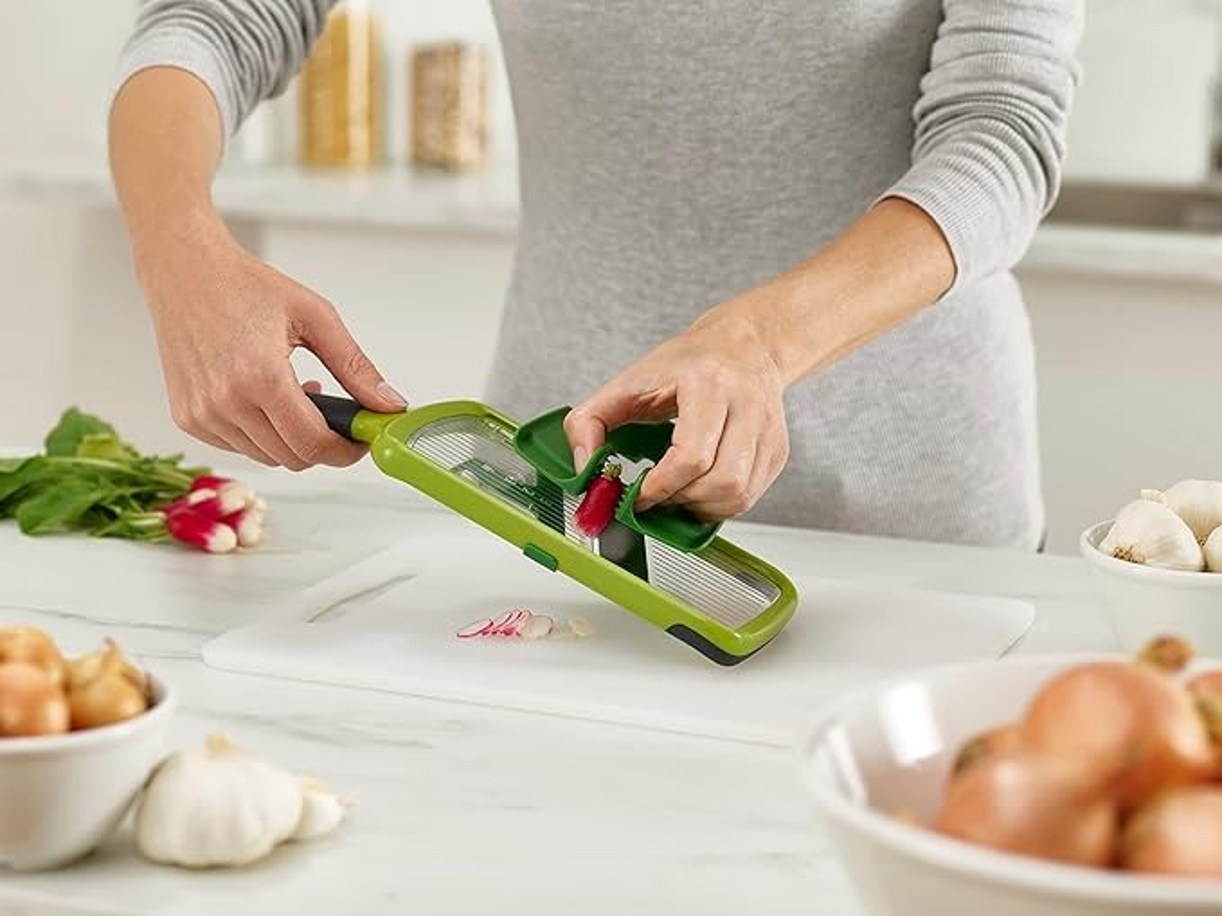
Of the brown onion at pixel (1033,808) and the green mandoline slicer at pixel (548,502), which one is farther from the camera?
The green mandoline slicer sits farther back.

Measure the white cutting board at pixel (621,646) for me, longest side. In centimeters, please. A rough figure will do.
Maybe 42 centimeters.

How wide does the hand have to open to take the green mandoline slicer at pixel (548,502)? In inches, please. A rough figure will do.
3 inches wide.

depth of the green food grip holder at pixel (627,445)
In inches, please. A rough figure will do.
Close to 63 inches.

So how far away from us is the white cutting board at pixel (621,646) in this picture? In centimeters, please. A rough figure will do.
It's roughly 158 centimeters from the lens.

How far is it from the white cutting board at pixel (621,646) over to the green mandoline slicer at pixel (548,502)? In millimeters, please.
approx 87 millimeters

